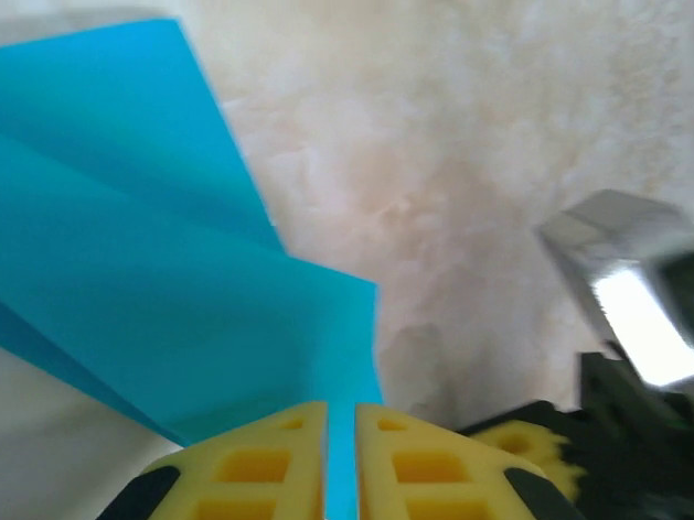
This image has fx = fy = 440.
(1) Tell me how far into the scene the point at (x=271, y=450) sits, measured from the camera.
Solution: 7.1 cm.
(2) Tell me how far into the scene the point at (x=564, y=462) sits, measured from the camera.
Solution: 11.3 cm.
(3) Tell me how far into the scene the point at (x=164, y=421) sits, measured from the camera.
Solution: 9.4 cm.
